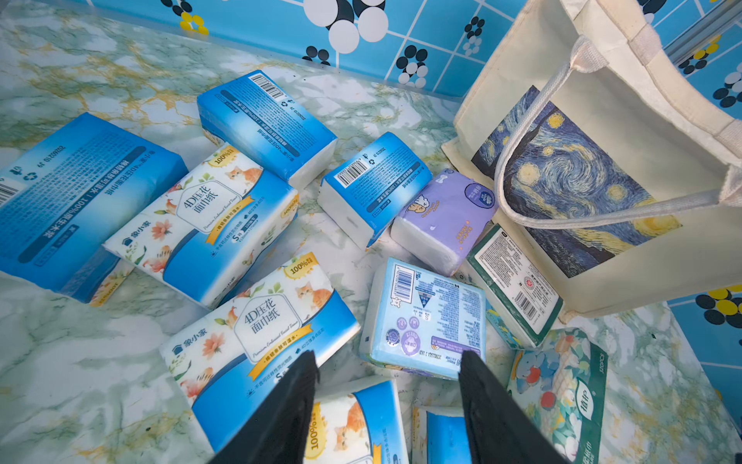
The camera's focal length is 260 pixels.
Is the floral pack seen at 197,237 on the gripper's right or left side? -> left
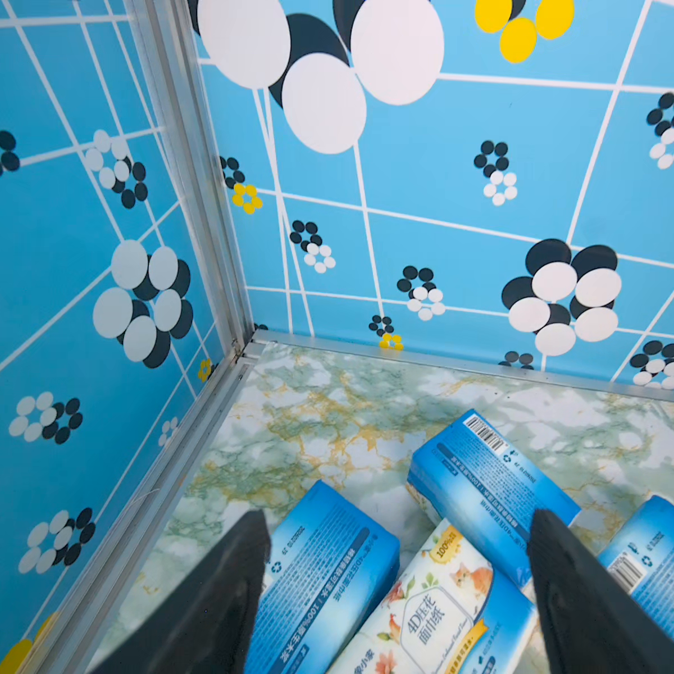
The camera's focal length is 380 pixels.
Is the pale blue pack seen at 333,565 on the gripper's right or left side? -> left
